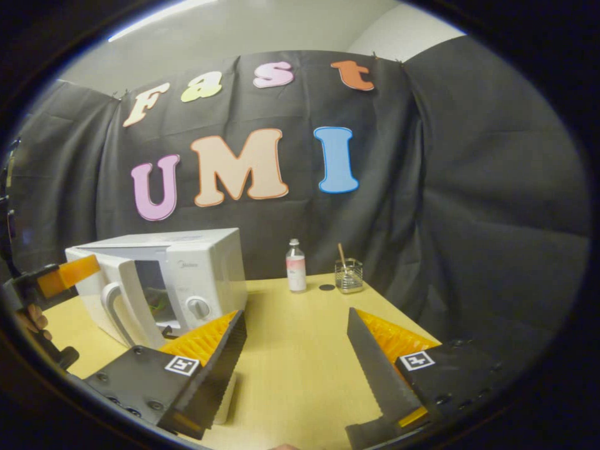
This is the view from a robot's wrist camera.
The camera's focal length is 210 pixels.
Question: i need the depth for pixel (313,161)
A) 37.0 centimetres B) 19.2 centimetres C) 71.3 centimetres
Answer: C

Question: i need the depth for pixel (369,123)
A) 201.9 centimetres B) 337.6 centimetres C) 72.2 centimetres D) 120.7 centimetres
Answer: C

Question: i need the depth for pixel (315,350)
A) 67.3 centimetres B) 30.7 centimetres
Answer: B

Question: i need the depth for pixel (317,174)
A) 103.1 centimetres B) 147.9 centimetres C) 71.9 centimetres
Answer: C

Question: i need the depth for pixel (257,354)
A) 29.7 centimetres B) 53.4 centimetres C) 96.1 centimetres
Answer: A

Question: i need the depth for pixel (291,357)
A) 14.9 centimetres B) 28.9 centimetres C) 55.9 centimetres D) 108.4 centimetres
Answer: B

